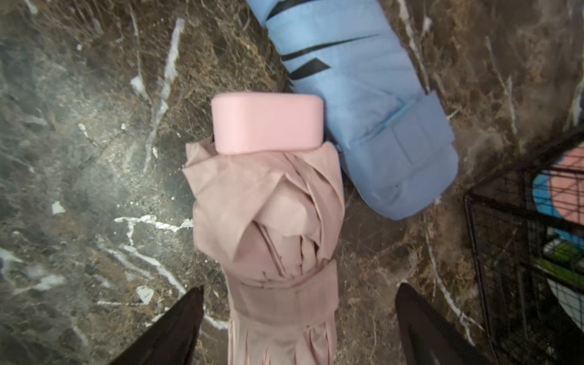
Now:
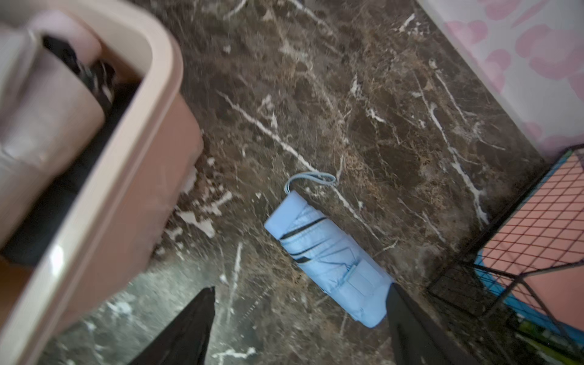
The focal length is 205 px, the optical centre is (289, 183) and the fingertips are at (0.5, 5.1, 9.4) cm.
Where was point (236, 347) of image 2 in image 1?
[159, 213]
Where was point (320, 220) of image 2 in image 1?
out of view
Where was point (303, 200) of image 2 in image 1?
out of view
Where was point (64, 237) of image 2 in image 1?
out of view
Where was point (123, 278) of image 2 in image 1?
out of view
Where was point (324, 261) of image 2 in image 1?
[357, 77]
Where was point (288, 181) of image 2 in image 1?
out of view
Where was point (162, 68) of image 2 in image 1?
out of view
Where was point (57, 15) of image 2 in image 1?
out of view
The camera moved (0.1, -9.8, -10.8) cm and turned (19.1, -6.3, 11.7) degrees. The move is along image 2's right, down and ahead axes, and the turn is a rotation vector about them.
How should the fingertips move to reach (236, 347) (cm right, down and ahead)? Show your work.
Match in image 1: (159, 213)
Lens distortion: small
Corrected for the turn = (159, 213) rotated by (-19.1, 6.3, -11.7) degrees = (190, 311)
Disparity in x = 190 - 236 = -46 px
Pixels from centre = 190 - 289 = -99 px
Depth = (focal length * move right - pixels from centre * move ahead) / disparity = (205 * 0.1 - (-99) * (-10.8)) / (-46) = (20.5 - 1069.2) / (-46) = -1048.7 / (-46) = 22.8 cm
Right of the camera ~ -6.0 cm
Down from the camera ~ 17.1 cm
Offset = (right, down, depth) - fingertips = (-6.0, 17.1, 22.8) - (0.5, 5.1, 9.4) = (-6.5, 12.0, 13.4) cm
Would the fingertips close on that exact spot? no
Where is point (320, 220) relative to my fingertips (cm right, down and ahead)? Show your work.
Match in image 1: out of view, so can't triangulate
Depth ~ 23.0 cm
Right of the camera ~ 3.4 cm
Down from the camera ~ 3.9 cm
Offset = (right, down, depth) - fingertips = (3.4, 3.9, 23.0) - (0.5, 5.1, 9.4) = (2.9, -1.2, 13.6) cm
Would the fingertips close on that exact spot? no
